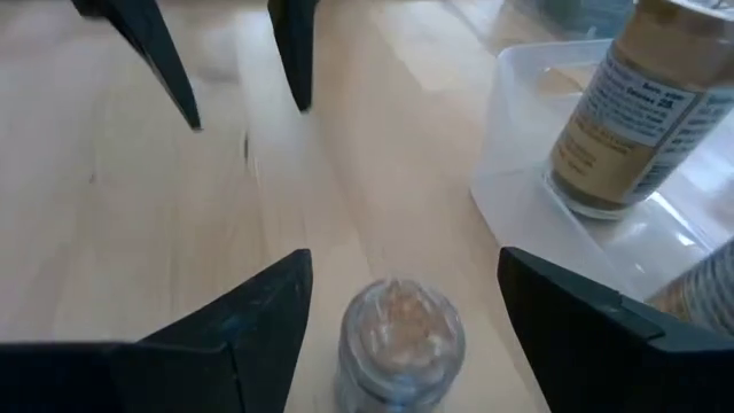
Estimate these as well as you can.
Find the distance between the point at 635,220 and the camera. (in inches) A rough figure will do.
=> Approximately 9 in
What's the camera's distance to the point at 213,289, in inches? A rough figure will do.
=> Approximately 7 in
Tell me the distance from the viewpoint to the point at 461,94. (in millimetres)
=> Approximately 306 mm
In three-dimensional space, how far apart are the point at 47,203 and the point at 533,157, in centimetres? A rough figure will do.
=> Approximately 29 cm
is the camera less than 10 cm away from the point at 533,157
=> Nope
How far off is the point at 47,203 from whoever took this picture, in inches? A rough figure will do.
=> Approximately 8 in
